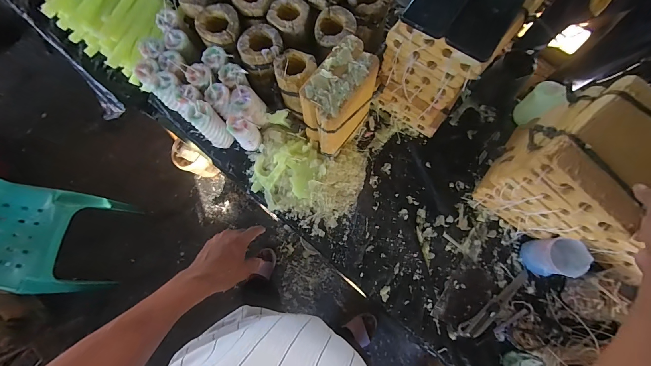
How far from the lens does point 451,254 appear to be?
66.3 centimetres

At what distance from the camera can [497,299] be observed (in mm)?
629

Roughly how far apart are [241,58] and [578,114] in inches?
25.49

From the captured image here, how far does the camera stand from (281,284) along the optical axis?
1397 mm

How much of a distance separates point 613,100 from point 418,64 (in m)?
0.309

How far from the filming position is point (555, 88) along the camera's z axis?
2.201 ft

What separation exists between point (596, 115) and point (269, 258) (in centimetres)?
128.3

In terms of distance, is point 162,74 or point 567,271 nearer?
point 567,271

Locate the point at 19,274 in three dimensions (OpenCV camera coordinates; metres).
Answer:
(-1.096, 0.329, 1.054)

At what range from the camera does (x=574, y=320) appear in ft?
2.015

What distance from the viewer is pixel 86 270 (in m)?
1.263

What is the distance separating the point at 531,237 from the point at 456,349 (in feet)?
0.947

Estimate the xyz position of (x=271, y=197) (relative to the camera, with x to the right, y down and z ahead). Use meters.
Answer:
(-0.127, 0.035, 0.699)

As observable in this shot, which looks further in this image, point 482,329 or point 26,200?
point 26,200

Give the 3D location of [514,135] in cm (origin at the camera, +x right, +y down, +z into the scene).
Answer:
(45.5, -11.4, 70.7)

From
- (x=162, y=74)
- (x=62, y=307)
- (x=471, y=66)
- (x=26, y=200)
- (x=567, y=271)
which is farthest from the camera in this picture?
(x=62, y=307)

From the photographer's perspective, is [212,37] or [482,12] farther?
[212,37]

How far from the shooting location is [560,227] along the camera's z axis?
52.6 cm

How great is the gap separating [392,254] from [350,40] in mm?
461

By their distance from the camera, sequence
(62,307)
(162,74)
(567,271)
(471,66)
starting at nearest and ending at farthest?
(471,66), (567,271), (162,74), (62,307)

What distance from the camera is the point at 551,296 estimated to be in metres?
0.637

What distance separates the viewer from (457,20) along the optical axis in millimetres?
484

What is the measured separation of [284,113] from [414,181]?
0.352 metres
